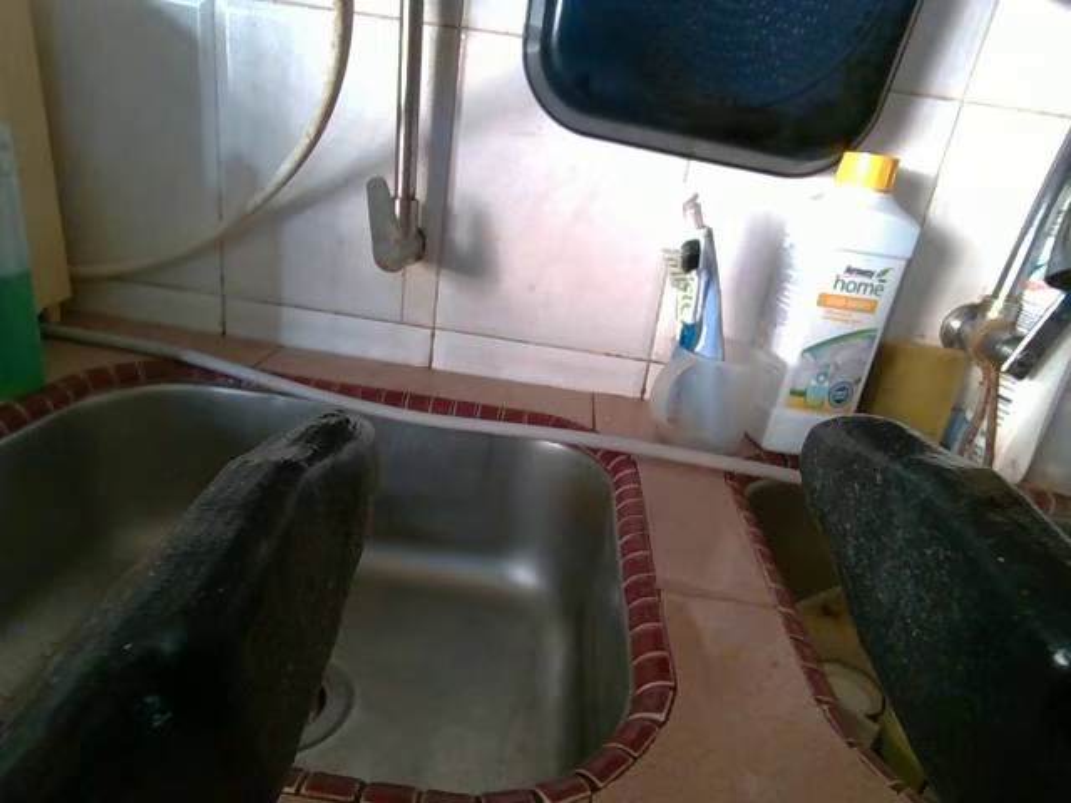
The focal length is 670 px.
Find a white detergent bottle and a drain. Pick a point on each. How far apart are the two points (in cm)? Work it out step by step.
White detergent bottle: at (849, 241), depth ≈ 47.4 cm
Drain: at (332, 703), depth ≈ 44.7 cm
Offset in the image plane ≈ 48.0 cm
Depth offset = 47.4 - 44.7 = 2.7 cm
Distance = √(offset in the image plane² + depth offset²) = √(48.0² + 2.7²) = 48.1 cm
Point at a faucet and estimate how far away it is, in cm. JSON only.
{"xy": [979, 327], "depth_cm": 53.1}
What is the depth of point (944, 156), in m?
0.518
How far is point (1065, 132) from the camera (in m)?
0.509
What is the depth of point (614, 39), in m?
0.461
